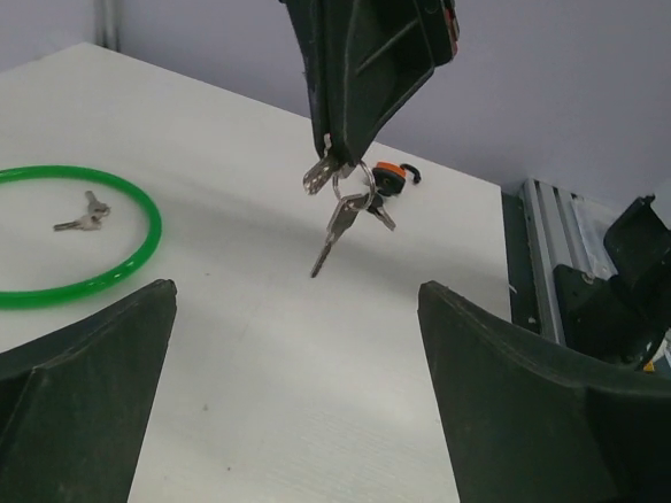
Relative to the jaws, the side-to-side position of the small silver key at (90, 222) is 20.2cm to the left.
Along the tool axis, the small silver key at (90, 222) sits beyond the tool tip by 19.9cm.
